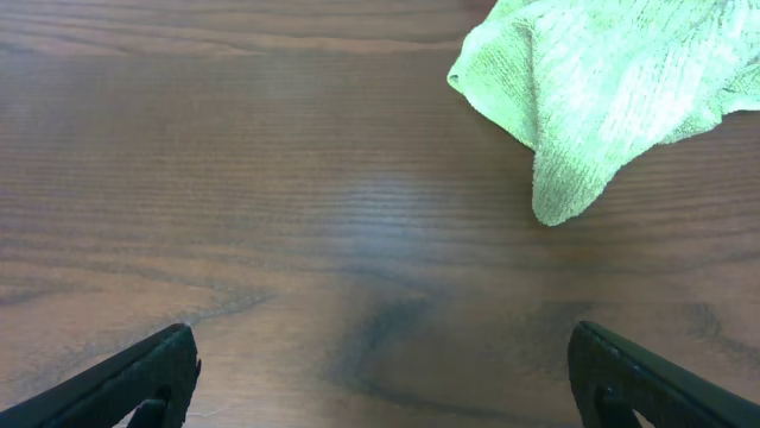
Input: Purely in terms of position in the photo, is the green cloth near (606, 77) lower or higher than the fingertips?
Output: The green cloth near (606, 77) is higher in the photo.
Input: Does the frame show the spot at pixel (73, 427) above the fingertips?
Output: No.
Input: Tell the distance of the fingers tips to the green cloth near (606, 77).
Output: Looks like 6.9 inches.
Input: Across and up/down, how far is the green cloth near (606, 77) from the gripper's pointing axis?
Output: Go 4.3 inches right and 2.1 inches up.
